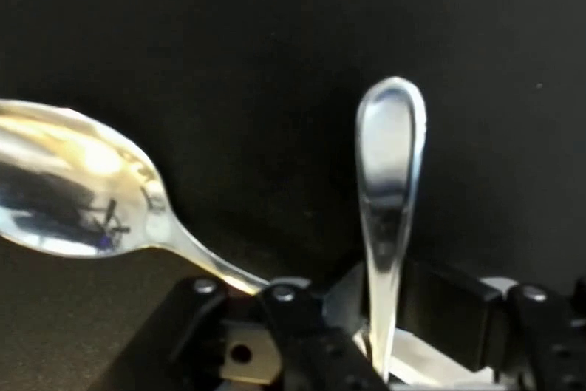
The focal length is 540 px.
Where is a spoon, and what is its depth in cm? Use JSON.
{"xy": [32, 167], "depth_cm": 13.3}
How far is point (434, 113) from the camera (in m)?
0.150
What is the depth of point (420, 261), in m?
0.152
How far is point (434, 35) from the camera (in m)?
0.143
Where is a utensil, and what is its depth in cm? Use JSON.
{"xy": [390, 117], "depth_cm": 14.5}
